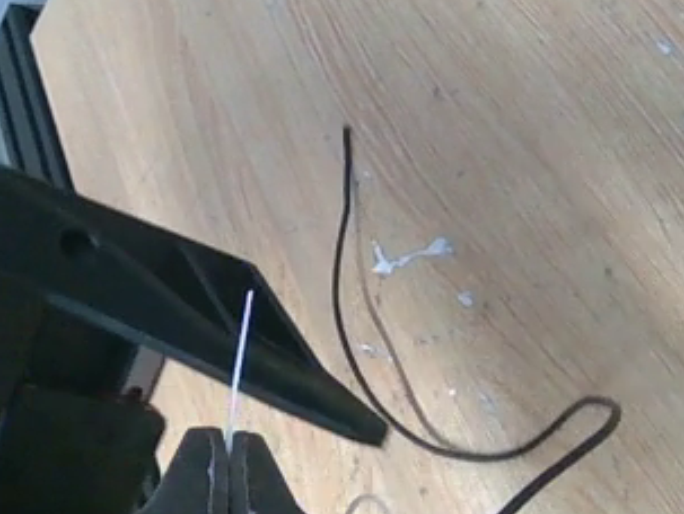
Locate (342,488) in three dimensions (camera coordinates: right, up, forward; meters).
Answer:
(0.000, -0.094, 0.356)

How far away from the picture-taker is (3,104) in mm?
680

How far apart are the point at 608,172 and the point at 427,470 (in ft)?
0.398

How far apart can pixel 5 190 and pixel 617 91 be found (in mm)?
193

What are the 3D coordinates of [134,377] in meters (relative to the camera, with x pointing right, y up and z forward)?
(-0.060, -0.035, 0.250)

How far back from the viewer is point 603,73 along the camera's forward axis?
29.8 cm

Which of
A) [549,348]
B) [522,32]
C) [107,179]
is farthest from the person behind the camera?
[107,179]

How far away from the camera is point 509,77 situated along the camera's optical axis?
327 millimetres

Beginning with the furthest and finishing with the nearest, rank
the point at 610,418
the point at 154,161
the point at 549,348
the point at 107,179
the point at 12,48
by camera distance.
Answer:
the point at 12,48 > the point at 107,179 > the point at 154,161 > the point at 549,348 > the point at 610,418

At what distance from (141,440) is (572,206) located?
157 mm

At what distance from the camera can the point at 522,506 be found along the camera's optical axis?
0.294 metres

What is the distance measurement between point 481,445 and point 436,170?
0.105 metres

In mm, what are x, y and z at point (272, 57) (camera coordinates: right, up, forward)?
(-34, 95, 433)

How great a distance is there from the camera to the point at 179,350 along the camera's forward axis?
0.196 metres

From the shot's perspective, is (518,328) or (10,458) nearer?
(10,458)

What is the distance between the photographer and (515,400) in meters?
0.303

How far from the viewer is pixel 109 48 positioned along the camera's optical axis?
0.564 meters

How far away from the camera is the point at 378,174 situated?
1.208 ft

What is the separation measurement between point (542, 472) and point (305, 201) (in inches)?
6.56

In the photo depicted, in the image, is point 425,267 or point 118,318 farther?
point 425,267

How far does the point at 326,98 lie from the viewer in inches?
15.75

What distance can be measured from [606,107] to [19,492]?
214 mm

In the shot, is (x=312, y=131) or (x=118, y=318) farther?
(x=312, y=131)
